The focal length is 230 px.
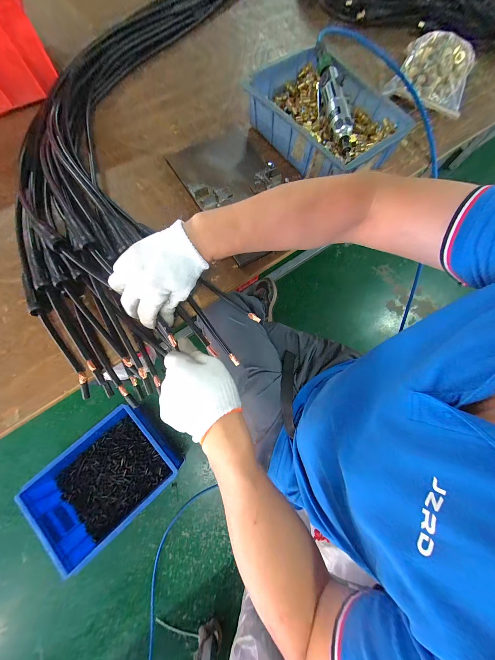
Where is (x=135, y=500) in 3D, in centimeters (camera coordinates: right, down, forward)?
(-45.7, 69.9, 93.1)

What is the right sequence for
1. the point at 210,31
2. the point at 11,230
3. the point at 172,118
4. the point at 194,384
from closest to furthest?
1. the point at 194,384
2. the point at 11,230
3. the point at 172,118
4. the point at 210,31

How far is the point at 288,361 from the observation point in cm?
52.6

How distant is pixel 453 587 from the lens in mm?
138

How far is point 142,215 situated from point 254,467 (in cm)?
48.7

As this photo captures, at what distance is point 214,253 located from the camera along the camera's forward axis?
0.311m

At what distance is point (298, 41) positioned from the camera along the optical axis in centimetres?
63.5

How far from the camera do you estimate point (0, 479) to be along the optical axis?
38.54 inches

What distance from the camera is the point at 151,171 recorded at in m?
0.487

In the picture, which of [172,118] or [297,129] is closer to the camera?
[297,129]

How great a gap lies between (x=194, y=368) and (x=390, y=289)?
4.391ft

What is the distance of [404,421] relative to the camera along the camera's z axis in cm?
22.8

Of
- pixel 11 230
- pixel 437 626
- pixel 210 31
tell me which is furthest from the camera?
pixel 210 31

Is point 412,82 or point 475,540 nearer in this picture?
point 475,540

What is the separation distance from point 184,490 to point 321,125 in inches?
53.20

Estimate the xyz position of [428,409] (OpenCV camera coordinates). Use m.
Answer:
(0.170, 0.074, 0.213)

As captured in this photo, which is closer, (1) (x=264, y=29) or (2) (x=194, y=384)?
(2) (x=194, y=384)

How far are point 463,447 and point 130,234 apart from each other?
1.619 ft

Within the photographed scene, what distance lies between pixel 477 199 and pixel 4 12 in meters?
0.823

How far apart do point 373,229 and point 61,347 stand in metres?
0.499

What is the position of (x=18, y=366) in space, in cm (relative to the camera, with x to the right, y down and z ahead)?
(-37.5, 6.0, 37.3)

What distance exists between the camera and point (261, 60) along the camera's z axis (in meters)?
0.620

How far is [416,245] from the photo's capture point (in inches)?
11.09
